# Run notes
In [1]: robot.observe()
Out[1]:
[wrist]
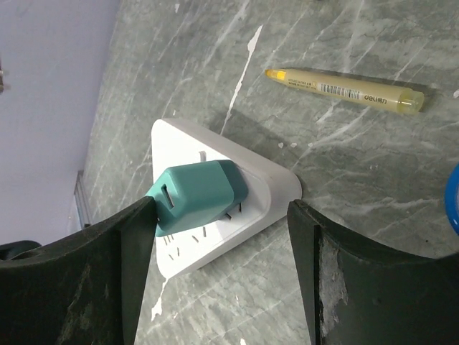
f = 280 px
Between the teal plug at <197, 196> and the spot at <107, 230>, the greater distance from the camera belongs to the teal plug at <197, 196>.
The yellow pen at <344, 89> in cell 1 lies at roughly 14.5 cm from the camera.
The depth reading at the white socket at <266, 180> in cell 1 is 15.2 cm.
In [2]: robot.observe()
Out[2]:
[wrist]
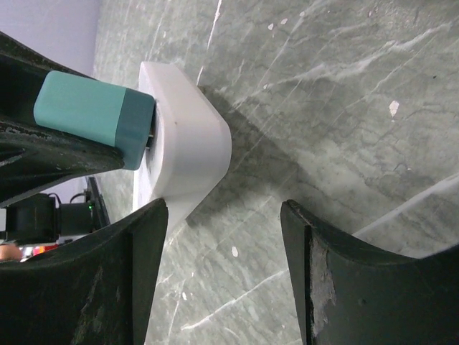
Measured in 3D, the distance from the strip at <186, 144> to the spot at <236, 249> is 10.0 cm.
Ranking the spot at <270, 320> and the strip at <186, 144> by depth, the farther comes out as the spot at <270, 320>.
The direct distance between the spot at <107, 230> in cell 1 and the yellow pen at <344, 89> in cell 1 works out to 12.9 cm.
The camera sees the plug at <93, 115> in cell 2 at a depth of 11.8 cm.
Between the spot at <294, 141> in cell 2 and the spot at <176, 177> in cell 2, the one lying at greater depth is the spot at <294, 141> in cell 2.
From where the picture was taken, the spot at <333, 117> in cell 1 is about 16.1 cm away.
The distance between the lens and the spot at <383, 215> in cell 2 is 11.3 cm.
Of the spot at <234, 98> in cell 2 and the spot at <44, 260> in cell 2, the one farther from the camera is the spot at <234, 98> in cell 2.
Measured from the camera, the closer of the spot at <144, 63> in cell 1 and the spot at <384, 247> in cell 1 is the spot at <384, 247> in cell 1.
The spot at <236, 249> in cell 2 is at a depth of 19.2 cm.
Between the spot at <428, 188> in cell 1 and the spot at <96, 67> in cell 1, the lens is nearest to the spot at <428, 188> in cell 1.
